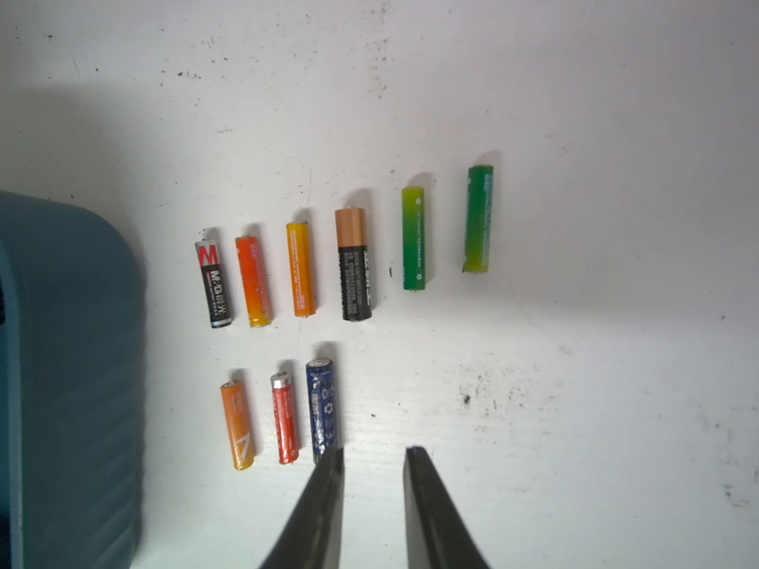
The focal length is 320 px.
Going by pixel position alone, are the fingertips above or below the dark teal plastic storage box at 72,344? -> Below.
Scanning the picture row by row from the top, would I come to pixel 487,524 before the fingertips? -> No.
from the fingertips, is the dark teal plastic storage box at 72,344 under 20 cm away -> Yes.
